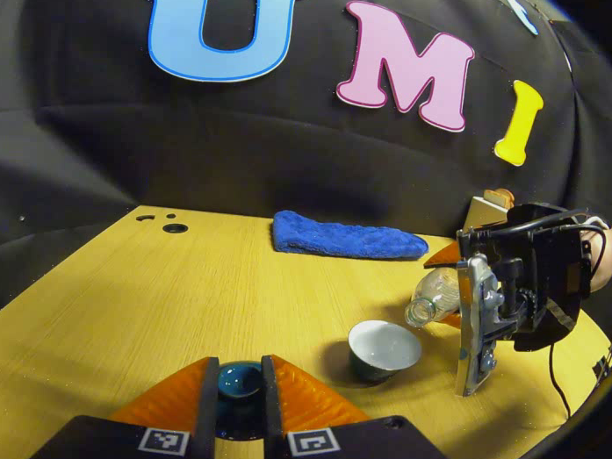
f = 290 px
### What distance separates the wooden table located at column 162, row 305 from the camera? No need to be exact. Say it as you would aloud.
Two hundred ninety-nine millimetres.

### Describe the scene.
A gripper in the foreground holds a small dark teal item over a light wooden table, while another gripper on the right holds a clear bottle near a cup with a pale interior. A blue towel lies toward the back of the table. Behind it, colorful letters hang on a black cloth backdrop.

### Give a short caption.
Two grippers working at a wooden table

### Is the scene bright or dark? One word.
Bright

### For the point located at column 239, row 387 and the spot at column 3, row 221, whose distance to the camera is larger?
The spot at column 3, row 221.

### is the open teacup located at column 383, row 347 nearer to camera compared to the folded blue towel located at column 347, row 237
Yes.

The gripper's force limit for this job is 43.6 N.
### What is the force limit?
43.6 N

